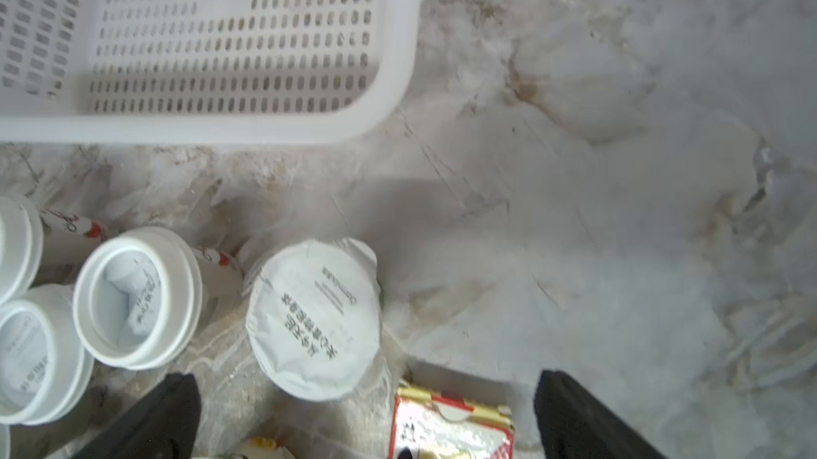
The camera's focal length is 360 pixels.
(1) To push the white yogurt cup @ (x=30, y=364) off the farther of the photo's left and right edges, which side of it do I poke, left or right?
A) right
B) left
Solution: B
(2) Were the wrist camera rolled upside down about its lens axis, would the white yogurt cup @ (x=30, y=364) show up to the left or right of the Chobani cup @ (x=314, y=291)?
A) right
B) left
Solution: A
